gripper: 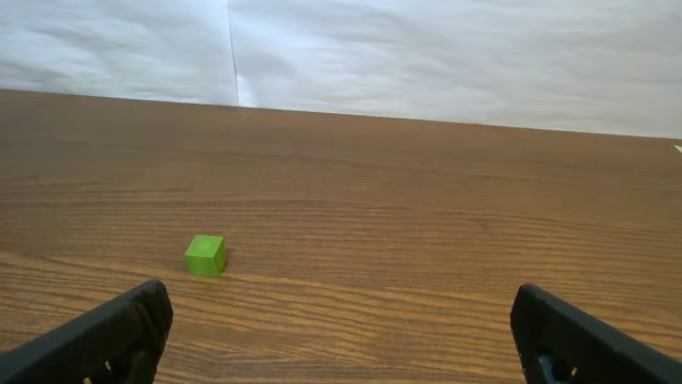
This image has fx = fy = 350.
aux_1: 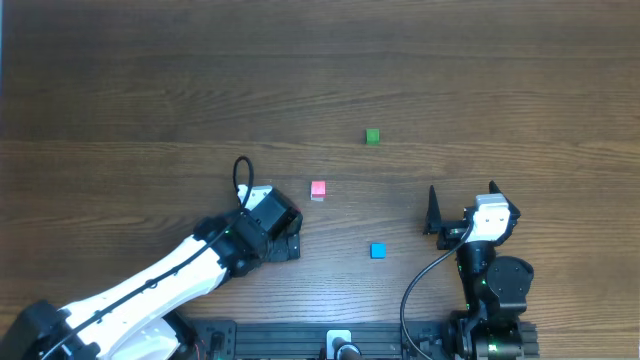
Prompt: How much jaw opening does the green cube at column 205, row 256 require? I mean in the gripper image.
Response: 3.7 cm.

